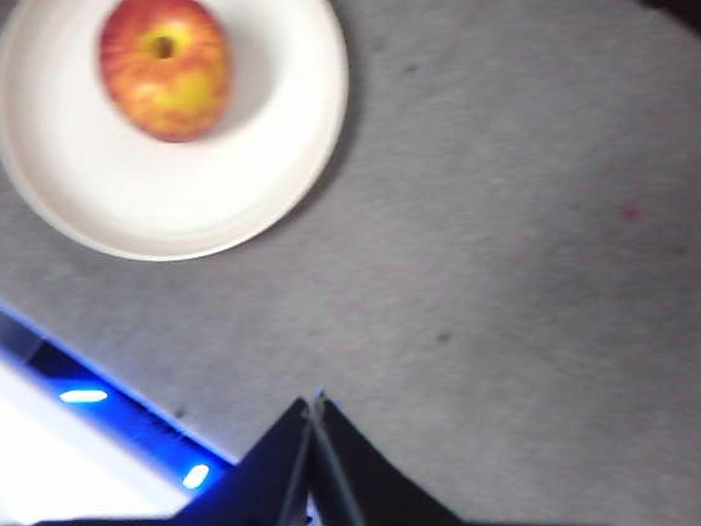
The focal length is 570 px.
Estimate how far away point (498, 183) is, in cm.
34.5
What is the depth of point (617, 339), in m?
0.34
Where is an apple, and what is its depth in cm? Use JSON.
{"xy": [164, 53], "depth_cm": 29.6}
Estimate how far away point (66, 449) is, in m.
0.34
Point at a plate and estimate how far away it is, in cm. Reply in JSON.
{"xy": [130, 194], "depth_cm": 34.6}
